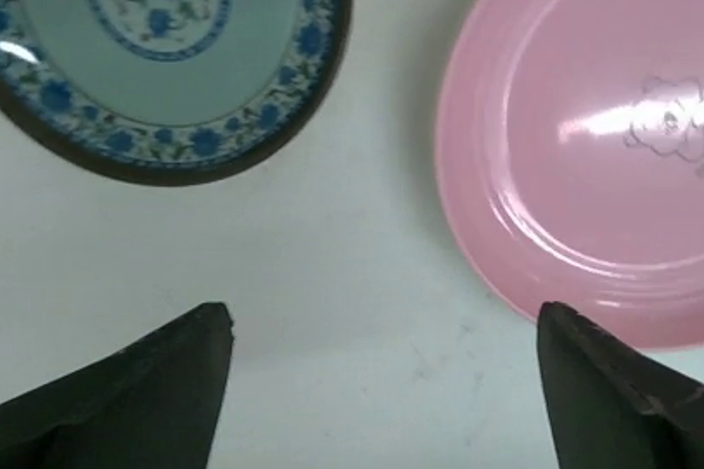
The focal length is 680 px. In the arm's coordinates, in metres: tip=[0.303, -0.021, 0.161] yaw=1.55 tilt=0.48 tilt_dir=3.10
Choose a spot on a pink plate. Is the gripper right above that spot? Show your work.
Pink plate: pixel (699, 101)
Where the gripper would land: (388, 137)
Error right in the picture ≈ 0.128 m
Error up in the picture ≈ 0.016 m
Picture right, in the arm's axes = (cos(yaw), sin(yaw)) = (cos(1.55), sin(1.55)) = (0.021, 1.000)
Picture up, in the arm's axes = (-sin(yaw), cos(yaw)) = (-1.000, 0.021)
Move = error right * picture right + error up * picture up = 0.128 * (0.021, 1.000) + 0.016 * (-1.000, 0.021) = (-0.013, 0.128) m
New position = tip + move = (0.303, -0.021) + (-0.013, 0.128) = (0.290, 0.107) m
Length of the move = sqrt((-0.013)^2 + 0.128^2) = 0.129 m
Lined up (within 0.02 m)? 0.129 >= 0.02, so no
